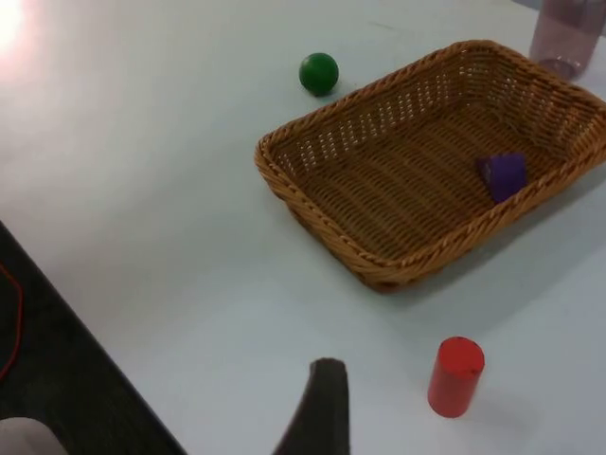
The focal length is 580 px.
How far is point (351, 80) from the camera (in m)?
0.672
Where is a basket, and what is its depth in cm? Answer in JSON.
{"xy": [317, 213], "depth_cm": 44.9}
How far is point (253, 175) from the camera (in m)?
0.574
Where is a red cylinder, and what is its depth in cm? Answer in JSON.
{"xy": [455, 377], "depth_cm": 36.3}
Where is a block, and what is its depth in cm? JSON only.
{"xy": [504, 173], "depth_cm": 50.8}
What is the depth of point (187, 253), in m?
0.512
